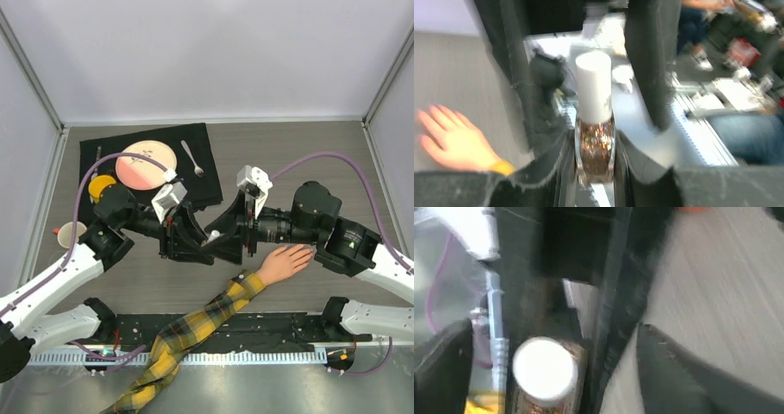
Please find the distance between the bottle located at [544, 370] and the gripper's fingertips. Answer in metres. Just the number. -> 0.034
